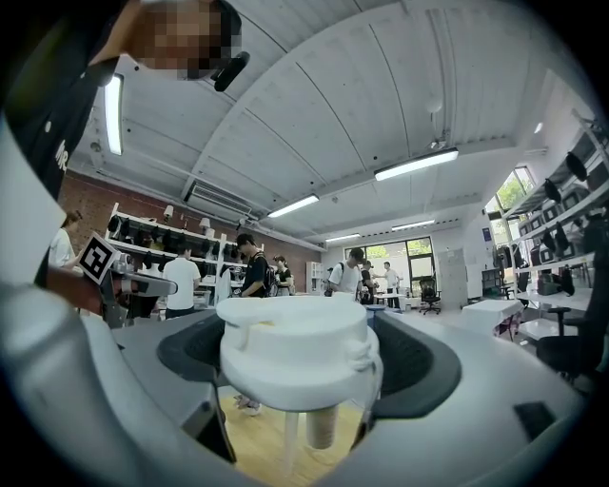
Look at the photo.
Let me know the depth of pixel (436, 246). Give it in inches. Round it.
159 inches
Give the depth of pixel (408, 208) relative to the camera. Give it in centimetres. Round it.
329 centimetres
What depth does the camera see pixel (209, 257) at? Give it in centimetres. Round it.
249 centimetres
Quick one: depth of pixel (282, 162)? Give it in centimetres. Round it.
214 centimetres
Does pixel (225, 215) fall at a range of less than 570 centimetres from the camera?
Yes
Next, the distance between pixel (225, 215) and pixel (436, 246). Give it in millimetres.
6685 millimetres
